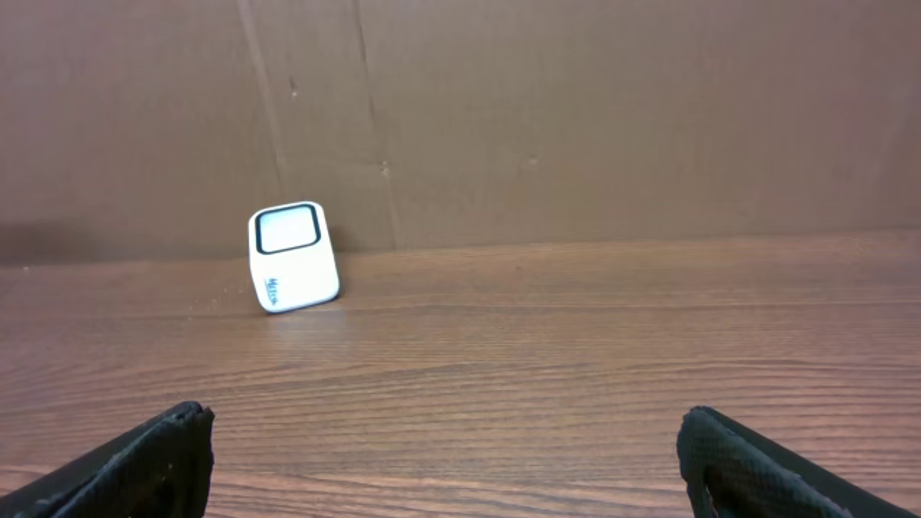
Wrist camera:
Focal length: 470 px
Planning a pinch grasp on the scanner: how wide is it, in mm? Format: JSON
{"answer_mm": 90}
How far is the scanner from me, looking through this camera, in mm? Format: JSON
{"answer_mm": 514}
